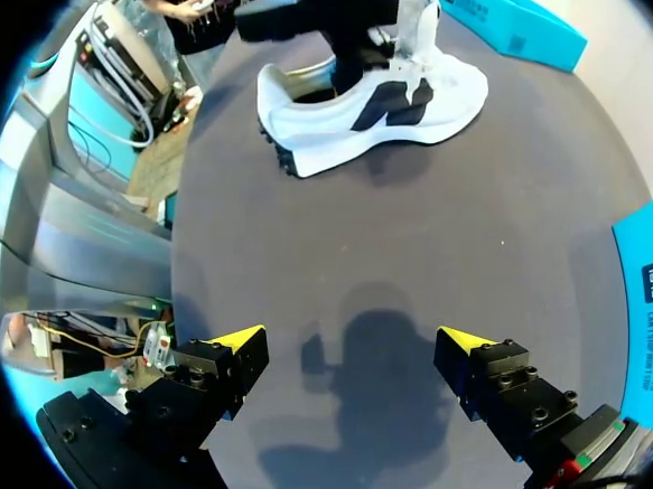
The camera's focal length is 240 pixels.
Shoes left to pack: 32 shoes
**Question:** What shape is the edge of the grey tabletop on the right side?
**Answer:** The edge of the grey tabletop is curved.

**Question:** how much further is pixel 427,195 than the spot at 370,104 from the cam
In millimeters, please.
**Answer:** 37 mm.

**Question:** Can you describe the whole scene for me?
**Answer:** A white shoe with black markings is at the far side of a grey table, with bright blue items along the right edge. Two black gripper fingers with yellow tips reach in from the bottom, and a dark shadow falls on the table between them. On the left there are pale machine parts, cables and part of a person in the background.

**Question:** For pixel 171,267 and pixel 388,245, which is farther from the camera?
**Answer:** Pixel 171,267.

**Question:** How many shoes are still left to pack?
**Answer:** There are 32 shoes left to pack.

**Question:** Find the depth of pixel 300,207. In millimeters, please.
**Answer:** 253 mm.

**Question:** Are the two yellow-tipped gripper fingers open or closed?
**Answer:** Open, spread apart

